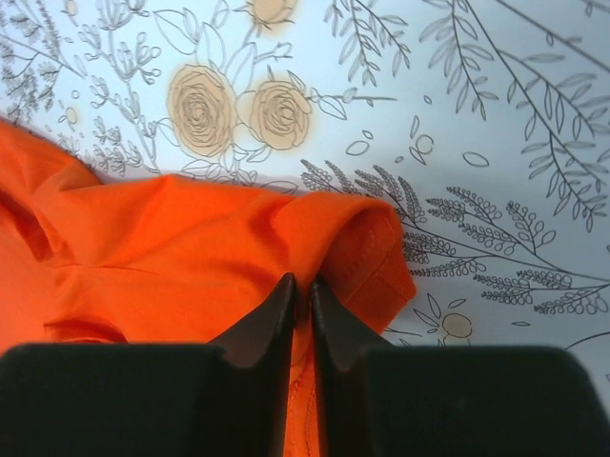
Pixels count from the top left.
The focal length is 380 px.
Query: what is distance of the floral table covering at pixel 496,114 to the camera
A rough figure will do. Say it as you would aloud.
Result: Eleven centimetres.
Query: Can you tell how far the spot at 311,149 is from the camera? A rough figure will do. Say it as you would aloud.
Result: Fourteen centimetres.
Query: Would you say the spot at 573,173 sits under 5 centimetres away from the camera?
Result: No.
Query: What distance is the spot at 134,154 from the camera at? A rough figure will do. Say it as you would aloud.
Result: Nineteen centimetres.
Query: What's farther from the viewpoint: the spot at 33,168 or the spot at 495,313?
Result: The spot at 33,168.
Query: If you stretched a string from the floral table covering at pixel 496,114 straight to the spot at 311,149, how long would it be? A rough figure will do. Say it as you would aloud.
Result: Six centimetres.
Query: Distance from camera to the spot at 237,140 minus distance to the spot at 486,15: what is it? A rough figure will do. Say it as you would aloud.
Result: Six centimetres.
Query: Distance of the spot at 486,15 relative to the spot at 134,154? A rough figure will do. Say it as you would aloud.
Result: Seventeen centimetres.
